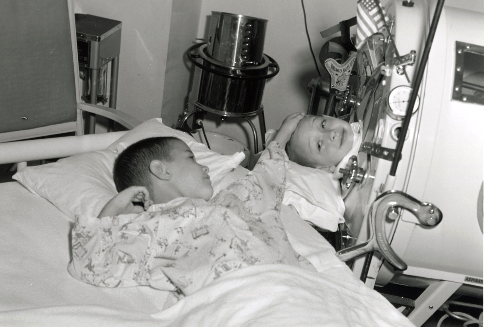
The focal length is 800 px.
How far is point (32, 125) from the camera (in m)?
2.47
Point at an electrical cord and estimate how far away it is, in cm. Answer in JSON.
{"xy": [305, 17], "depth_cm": 297.3}
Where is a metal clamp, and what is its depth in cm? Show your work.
Position in the image: (380, 223)
Edges: (341, 260), (421, 202)
Size in pixels = sqrt((421 - 341)**2 + (260 - 202)**2) = 99 px
Real size ~ 21.5 cm
Depth = focal length * real size / size in pixels = 800 * 21.5 / 99 = 173.7 cm
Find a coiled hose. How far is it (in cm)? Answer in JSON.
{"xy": [466, 323], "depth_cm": 190.5}
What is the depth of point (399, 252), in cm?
180.6
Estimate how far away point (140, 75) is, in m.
2.89
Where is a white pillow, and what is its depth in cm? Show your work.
Position in the image: (97, 167)
Edges: (26, 187), (242, 152)
Size in pixels = sqrt((242 - 26)**2 + (187 - 152)**2) = 219 px
Real size ~ 55.5 cm
Depth = focal length * real size / size in pixels = 800 * 55.5 / 219 = 202.7 cm
